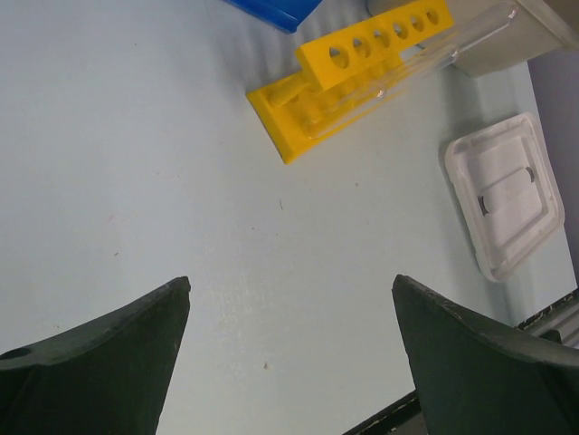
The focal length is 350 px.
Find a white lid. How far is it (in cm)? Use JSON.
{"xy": [499, 169], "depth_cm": 57.0}
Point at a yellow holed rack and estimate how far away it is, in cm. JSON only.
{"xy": [312, 103], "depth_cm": 36.5}
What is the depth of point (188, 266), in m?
0.293
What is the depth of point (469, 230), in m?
0.503
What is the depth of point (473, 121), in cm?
55.4
